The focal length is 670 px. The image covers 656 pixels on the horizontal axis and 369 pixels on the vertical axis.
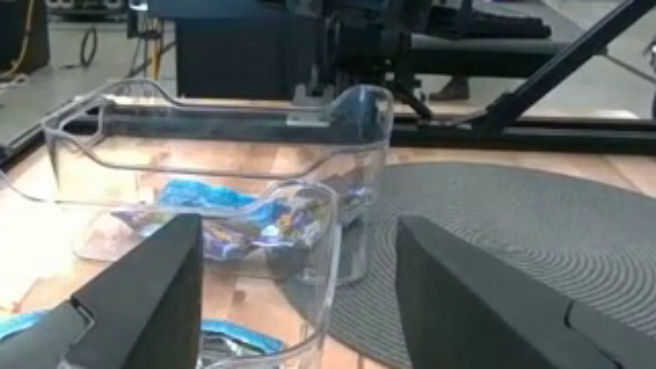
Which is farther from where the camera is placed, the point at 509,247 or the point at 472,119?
the point at 472,119

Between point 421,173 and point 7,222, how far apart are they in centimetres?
33.6

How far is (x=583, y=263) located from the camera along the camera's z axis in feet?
1.529

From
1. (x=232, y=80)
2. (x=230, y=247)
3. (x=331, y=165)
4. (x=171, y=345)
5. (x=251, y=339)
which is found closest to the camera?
(x=171, y=345)

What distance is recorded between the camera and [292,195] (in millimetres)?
486

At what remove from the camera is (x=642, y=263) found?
1.543ft

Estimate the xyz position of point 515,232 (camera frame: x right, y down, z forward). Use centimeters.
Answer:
(13.1, 3.3, 49.9)

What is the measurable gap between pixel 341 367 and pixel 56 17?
360.8 centimetres

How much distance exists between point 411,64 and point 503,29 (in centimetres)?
19.8

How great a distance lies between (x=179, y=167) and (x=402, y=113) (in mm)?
269

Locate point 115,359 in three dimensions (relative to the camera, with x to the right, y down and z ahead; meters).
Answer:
(-0.020, 0.016, 0.061)

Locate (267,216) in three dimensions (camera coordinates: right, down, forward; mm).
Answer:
(-43, 21, 460)

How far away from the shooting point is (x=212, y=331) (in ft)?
1.154

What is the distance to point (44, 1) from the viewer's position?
9.799ft

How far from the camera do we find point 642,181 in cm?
60.7

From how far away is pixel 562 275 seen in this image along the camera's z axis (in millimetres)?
452

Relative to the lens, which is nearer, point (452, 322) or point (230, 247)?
point (452, 322)

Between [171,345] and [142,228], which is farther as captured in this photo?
[142,228]

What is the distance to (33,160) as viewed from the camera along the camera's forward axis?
54.4 centimetres

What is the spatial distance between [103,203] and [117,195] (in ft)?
0.077

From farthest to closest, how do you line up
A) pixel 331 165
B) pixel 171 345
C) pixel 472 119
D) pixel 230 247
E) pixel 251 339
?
pixel 472 119, pixel 331 165, pixel 230 247, pixel 251 339, pixel 171 345

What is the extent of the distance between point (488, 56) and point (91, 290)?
2.518 feet

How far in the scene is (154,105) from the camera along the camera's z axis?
0.625 meters
